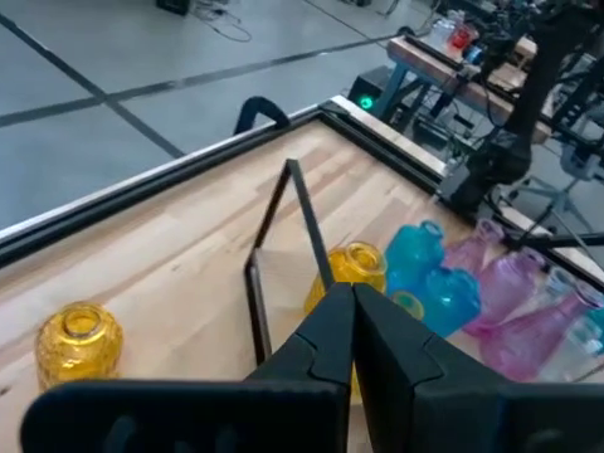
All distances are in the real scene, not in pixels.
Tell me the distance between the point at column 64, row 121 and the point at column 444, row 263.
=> 76.9 inches
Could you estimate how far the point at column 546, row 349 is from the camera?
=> 18.1 inches
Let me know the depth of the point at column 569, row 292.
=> 17.1 inches
